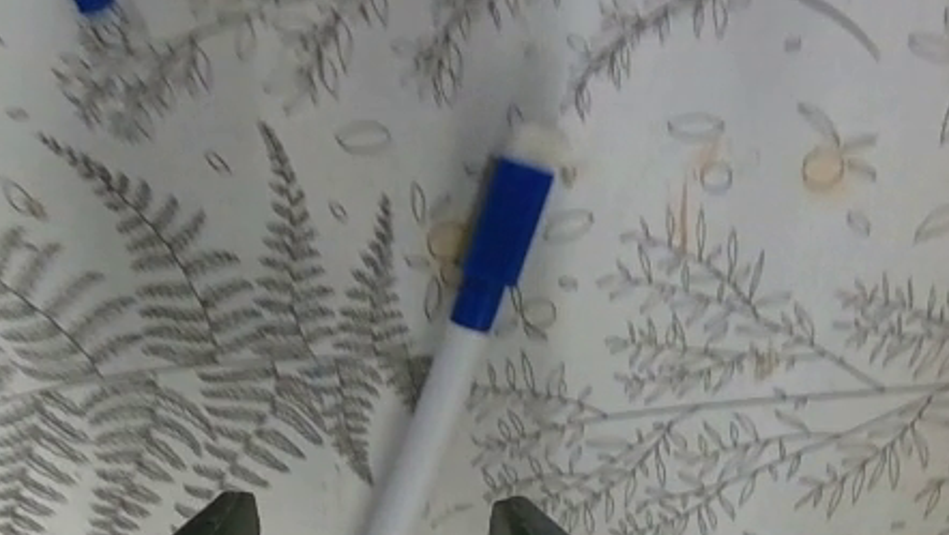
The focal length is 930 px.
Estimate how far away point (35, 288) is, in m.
0.190
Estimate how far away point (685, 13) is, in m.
0.181
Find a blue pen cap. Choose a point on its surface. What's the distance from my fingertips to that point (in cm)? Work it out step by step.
Where the fingertips would meet: pixel (373, 520), depth ~ 14.9 cm
Blue pen cap: pixel (518, 190), depth ~ 18.2 cm
Forward = object depth - fingertip depth = 18.2 - 14.9 = 3.3 cm
Right of the fingertips ~ 2.8 cm
Down from the fingertips ~ -6.1 cm
Distance = sqrt(forward**2 + right**2 + down**2) = sqrt(3.3**2 + 2.8**2 + (-6.1)**2) = 7.5 cm
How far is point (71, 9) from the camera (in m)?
0.176
